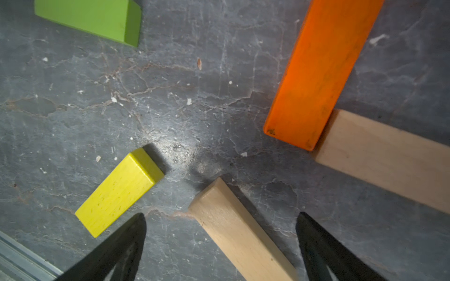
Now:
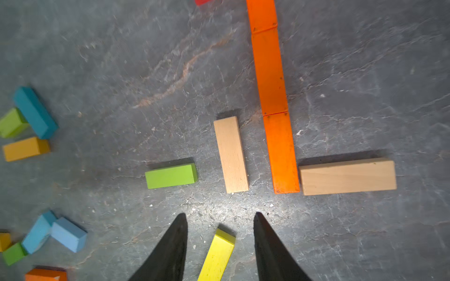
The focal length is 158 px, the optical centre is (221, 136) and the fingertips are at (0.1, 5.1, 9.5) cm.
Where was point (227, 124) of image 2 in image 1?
out of view
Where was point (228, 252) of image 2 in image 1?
[141, 188]
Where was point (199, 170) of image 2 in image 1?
[145, 30]
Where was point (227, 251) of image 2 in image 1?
[140, 187]
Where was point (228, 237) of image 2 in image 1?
[150, 168]
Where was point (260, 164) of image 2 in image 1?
[264, 71]
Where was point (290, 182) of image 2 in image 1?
[305, 126]
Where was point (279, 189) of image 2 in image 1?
[275, 128]
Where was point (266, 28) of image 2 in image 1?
out of view
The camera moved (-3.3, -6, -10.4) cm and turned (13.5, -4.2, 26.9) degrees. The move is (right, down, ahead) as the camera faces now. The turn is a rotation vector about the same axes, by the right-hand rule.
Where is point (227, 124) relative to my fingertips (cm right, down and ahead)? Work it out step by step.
In image 1: out of view, so can't triangulate
Estimated depth ≈ 20.3 cm
Right of the camera = (x − centre x) × depth / focal length = (227 − 221) × 20.3 / 158 = 0.8 cm
Down from the camera = (y − centre y) × depth / focal length = (124 − 136) × 20.3 / 158 = -1.5 cm
Offset = (right, down, depth) − fingertips = (0.8, -1.5, 20.3) − (0.1, 5.1, 9.5) = (0.7, -6.6, 10.8) cm
Would the fingertips close on that exact spot? no
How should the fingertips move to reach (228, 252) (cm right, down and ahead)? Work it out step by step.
In image 1: (141, 188)
Lens distortion: small
Corrected for the turn = (141, 188) rotated by (-13.5, 4.2, -26.9) degrees = (189, 263)
Disparity in x = 189 − 228 = -39 px
Pixels from centre = 189 − 221 = -32 px
Depth = (focal length × move right − pixels from centre × move ahead) / disparity = (158 × (-3.3) − (-32) × (-10.4)) / (-39) = (-521.4 − 332.8) / (-39) = -854.2 / (-39) = 21.9 cm
Right of the camera ≈ 1.0 cm
Down from the camera ≈ 15.1 cm
Offset = (right, down, depth) − fingertips = (1.0, 15.1, 21.9) − (0.1, 5.1, 9.5) = (0.9, 10.0, 12.4) cm
Would the fingertips close on that exact spot? no
